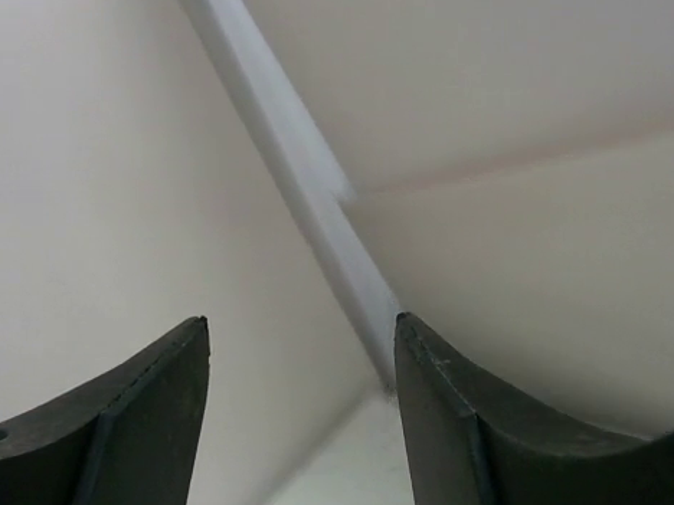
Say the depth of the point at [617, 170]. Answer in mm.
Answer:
392 mm
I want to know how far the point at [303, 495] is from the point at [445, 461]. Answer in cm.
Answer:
54.2 cm
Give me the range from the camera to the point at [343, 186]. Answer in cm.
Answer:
66.9 cm
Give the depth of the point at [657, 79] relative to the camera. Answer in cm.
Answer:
34.9 cm
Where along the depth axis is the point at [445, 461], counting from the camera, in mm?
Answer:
81 mm
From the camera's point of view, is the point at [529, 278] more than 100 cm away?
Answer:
no
